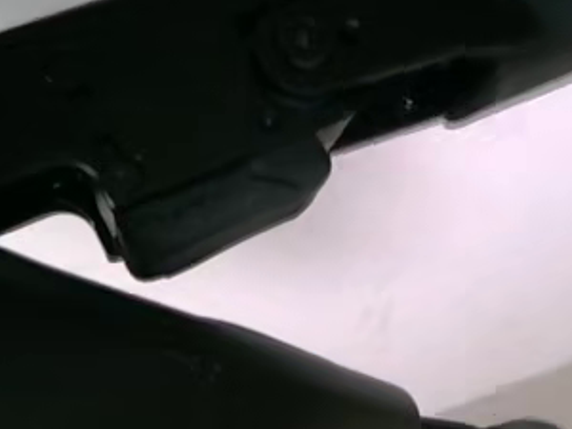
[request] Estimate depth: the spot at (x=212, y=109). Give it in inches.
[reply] 3.3 in.
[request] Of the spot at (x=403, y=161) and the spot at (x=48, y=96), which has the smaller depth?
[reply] The spot at (x=48, y=96).
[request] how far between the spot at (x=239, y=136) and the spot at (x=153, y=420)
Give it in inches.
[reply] 1.3 in.
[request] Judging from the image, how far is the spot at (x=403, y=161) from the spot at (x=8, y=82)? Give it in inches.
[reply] 11.6 in.
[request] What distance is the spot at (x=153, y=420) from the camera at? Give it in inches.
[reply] 2.5 in.
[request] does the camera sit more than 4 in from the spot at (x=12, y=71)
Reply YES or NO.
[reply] NO.
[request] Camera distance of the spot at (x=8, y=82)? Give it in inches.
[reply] 3.0 in.
